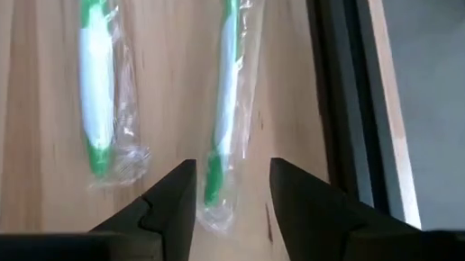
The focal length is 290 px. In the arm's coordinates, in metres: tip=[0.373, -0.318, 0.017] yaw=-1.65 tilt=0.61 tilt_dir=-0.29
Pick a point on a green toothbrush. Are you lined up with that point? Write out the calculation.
Green toothbrush: pixel (95, 24)
Going straight down, the gripper lands at: (226, 171)
Error right in the picture ≈ -0.060 m
Error up in the picture ≈ 0.065 m
Picture right, in the arm's axes = (cos(yaw), sin(yaw)) = (cos(-1.65), sin(-1.65)) = (-0.079, -0.997)
Picture up, in the arm's axes = (-sin(yaw), cos(yaw)) = (0.997, -0.079)
Move = error right * picture right + error up * picture up = -0.060 * (-0.079, -0.997) + 0.065 * (0.997, -0.079) = (0.070, 0.055) m
New position = tip + move = (0.373, -0.318) + (0.070, 0.055) = (0.443, -0.263) m
Distance to move = sqrt(0.070^2 + 0.055^2) = 0.089 m
Lined up (within 0.02 m)? 0.089 >= 0.02, so no
